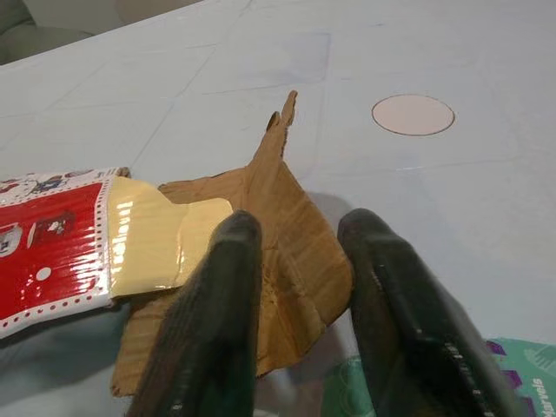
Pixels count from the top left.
1. The small green wrapper at <349, 388> closer than the surface at <472, 83>?
Options: Yes | No
Yes
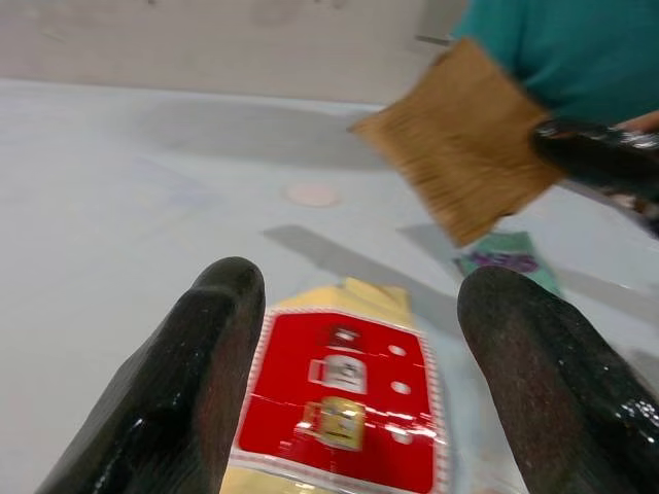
2. The surface at <355, 422> closer than the surface at <536, 311>?
Options: Yes | No
No
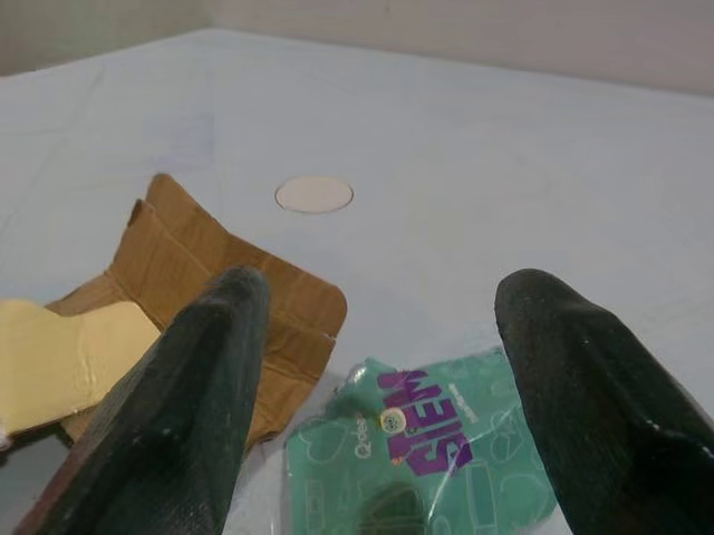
3. The small green wrapper at <441, 447> closer than the surface at <370, 126>?
Options: Yes | No
Yes
